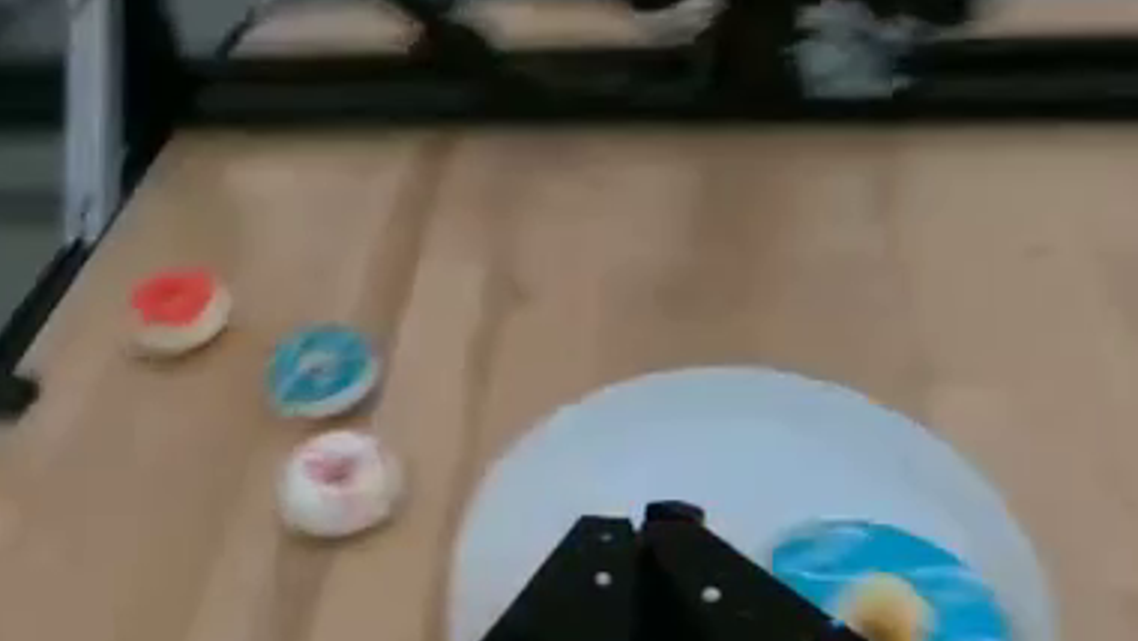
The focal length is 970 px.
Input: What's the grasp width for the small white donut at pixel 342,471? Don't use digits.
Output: two inches
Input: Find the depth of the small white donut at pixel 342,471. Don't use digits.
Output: sixteen inches
